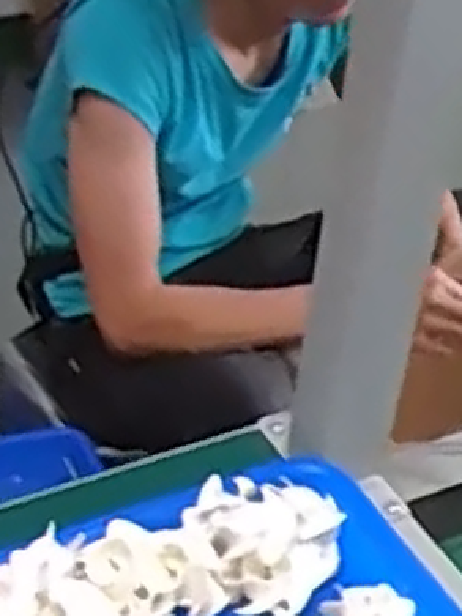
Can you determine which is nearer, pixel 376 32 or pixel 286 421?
pixel 376 32

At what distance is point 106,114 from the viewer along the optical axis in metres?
1.15

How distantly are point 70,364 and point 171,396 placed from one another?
0.547ft

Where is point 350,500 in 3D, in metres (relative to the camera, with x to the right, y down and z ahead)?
(0.064, 0.102, 0.616)

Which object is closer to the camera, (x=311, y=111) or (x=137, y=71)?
(x=137, y=71)

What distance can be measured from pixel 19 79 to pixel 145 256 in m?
0.28

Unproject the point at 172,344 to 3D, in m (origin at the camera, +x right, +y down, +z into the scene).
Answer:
(-0.061, 0.038, 1.219)

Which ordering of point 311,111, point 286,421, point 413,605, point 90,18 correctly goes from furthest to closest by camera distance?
point 311,111, point 90,18, point 286,421, point 413,605

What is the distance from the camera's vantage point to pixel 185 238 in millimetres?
1390

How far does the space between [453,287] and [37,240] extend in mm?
516

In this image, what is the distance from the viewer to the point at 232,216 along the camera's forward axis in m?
1.46

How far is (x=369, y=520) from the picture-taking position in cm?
60.6

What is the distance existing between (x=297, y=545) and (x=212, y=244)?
889mm

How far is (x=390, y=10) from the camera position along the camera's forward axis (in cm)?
50.9

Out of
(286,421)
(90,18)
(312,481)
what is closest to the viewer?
(312,481)

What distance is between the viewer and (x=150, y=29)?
3.902 feet

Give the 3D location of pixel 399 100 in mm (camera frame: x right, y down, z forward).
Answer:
(71, -86, 512)

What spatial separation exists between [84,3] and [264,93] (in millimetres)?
206

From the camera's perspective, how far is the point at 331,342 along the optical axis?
60.2cm

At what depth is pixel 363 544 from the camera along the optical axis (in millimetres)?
599

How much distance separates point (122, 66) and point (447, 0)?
739 mm

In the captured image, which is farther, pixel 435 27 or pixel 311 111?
pixel 311 111

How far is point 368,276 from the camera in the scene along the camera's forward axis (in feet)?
1.86
